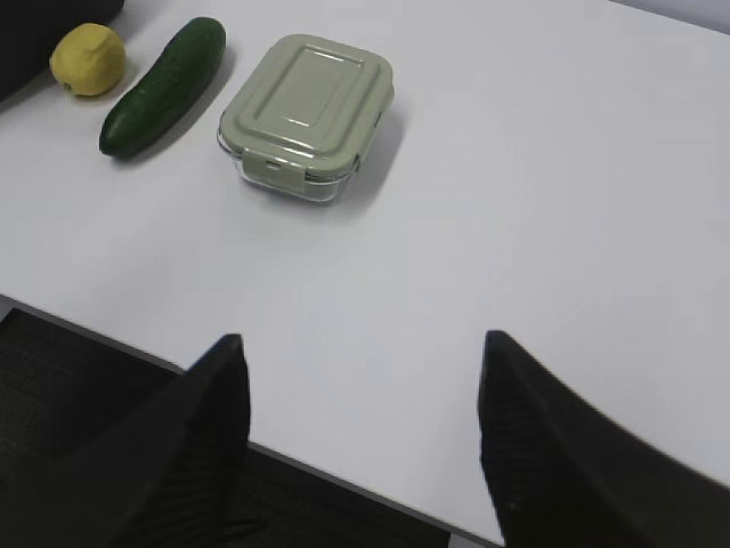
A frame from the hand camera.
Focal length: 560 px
- Would the left arm have the shorter reach to the dark cucumber, if arms stood at the photo's left and right edges?
A: no B: yes
- B: yes
- Right or left: which direction should I push the lemon to widen its gap from the photo's centre line?
A: right B: left
- B: left
- Which side edge, left or right, could the lemon reach only after the longer sideways trip?
A: left B: right
- B: right
